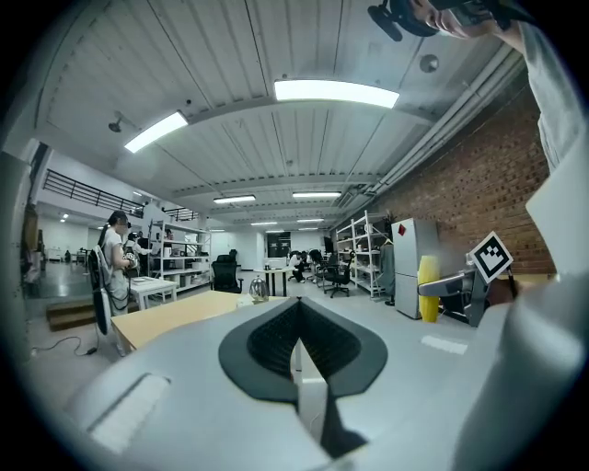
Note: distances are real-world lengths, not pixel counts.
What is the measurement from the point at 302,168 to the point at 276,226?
301.1cm

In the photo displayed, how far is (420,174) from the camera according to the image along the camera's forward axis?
1847 millimetres

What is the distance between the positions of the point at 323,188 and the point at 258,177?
69.41 inches

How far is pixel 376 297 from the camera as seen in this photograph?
2551 mm

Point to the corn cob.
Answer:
[429,308]

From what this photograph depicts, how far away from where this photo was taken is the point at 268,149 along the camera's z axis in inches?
83.00

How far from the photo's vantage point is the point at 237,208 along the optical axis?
4.708 metres

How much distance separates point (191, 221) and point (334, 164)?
281.37 inches

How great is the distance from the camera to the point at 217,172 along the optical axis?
8.465 ft

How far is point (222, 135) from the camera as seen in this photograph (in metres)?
1.671

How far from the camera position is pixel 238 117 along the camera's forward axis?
1245 millimetres

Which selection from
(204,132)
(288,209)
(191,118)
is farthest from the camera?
(288,209)

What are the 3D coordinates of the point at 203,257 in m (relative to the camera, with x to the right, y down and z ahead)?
(-2.863, 0.842, 3.779)

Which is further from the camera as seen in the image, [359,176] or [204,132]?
[359,176]

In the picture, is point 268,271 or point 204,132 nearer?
point 204,132

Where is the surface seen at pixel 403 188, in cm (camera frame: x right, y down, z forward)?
(220.3, -86.3, 236.4)

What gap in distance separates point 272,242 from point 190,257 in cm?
305.3

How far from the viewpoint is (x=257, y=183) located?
3025 millimetres
